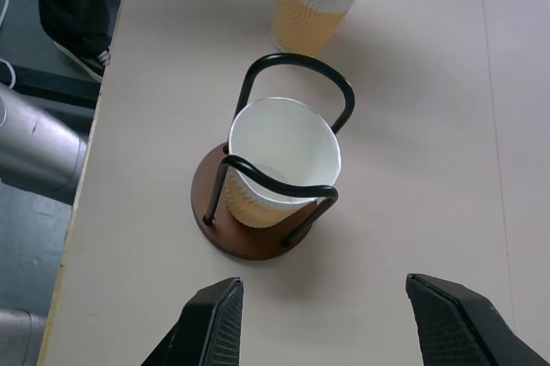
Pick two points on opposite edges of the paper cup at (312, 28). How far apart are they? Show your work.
True span ≈ 5.7 cm
Edge pixels: (273, 28), (337, 28)
Span in pixels = 337 - 273 = 64 px
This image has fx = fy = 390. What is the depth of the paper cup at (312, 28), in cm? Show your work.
Distance = focal length × true span / span in pixels = 390 × 5.7 / 64 = 34.7 cm
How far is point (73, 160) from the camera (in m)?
0.45
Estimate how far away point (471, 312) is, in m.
0.07
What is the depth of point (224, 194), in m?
0.30
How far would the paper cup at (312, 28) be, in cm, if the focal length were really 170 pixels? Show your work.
Distance = focal length × true span / span in pixels = 170 × 5.7 / 64 = 15.1 cm
